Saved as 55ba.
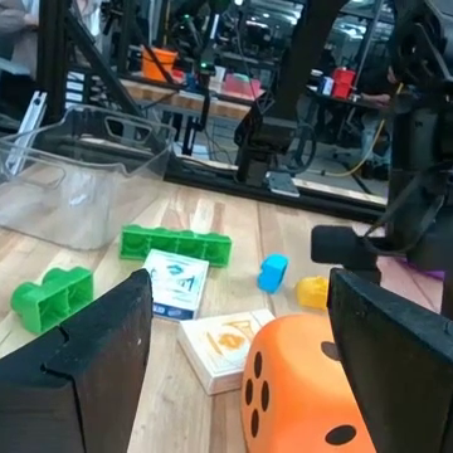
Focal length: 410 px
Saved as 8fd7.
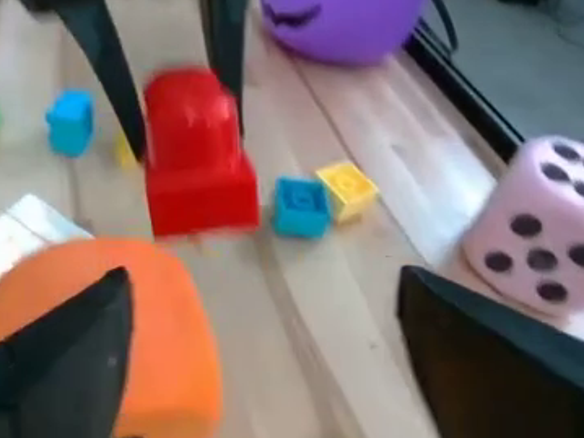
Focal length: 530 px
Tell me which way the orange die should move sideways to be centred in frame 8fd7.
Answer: right
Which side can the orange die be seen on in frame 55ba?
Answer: right
